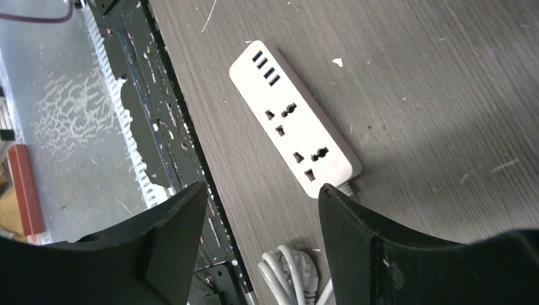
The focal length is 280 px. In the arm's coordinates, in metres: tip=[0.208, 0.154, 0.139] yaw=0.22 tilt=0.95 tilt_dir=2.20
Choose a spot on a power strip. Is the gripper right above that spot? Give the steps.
Power strip: pixel (322, 161)
Spot straight below the gripper: (318, 173)
Offset right in the image ≈ 0.004 m
Offset up in the image ≈ 0.010 m
Image right, in the arm's axes = (cos(yaw), sin(yaw)) = (cos(0.22), sin(0.22)) = (0.976, 0.218)
Image up, in the arm's axes = (-sin(yaw), cos(yaw)) = (-0.218, 0.976)
Move = offset right · image right + offset up · image up = 0.004 · (0.976, 0.218) + 0.010 · (-0.218, 0.976) = (0.002, 0.011) m
Target = tip + move = (0.208, 0.154) + (0.002, 0.011) = (0.210, 0.165) m
Length of the move = √(0.002² + 0.011²) = 0.011 m
Lined up (within 0.02 m)? 0.011 < 0.02, so yes
